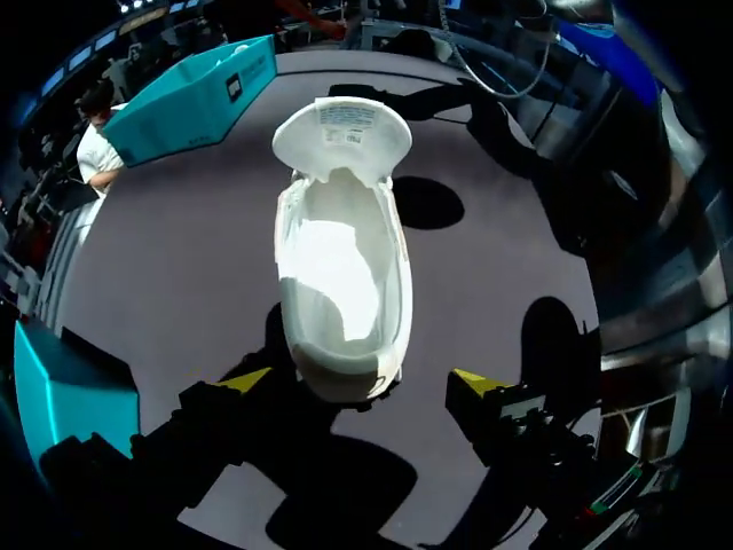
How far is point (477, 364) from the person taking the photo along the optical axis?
0.219m

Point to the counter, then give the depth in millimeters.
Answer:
(173, 264), 236 millimeters

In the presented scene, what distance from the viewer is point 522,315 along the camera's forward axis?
0.242m

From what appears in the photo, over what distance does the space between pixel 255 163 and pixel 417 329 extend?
0.315m

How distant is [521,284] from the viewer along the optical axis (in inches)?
10.10

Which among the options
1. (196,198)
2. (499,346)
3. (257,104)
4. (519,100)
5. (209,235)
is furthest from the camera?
(519,100)

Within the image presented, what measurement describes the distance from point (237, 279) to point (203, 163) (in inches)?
9.63

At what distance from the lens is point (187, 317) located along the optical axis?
21.4 centimetres

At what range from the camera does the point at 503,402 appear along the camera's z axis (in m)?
0.062

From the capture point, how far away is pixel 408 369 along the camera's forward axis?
0.215 m

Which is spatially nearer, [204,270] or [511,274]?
[204,270]

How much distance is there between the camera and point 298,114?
9.9 cm

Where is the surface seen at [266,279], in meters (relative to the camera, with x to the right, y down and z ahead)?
(-0.101, -0.002, 0.238)

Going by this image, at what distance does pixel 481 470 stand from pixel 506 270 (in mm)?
236

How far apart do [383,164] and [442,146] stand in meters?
0.272

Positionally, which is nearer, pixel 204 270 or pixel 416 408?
pixel 416 408

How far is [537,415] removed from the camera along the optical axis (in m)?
0.053

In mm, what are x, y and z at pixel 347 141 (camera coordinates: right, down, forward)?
(-10, -88, 135)
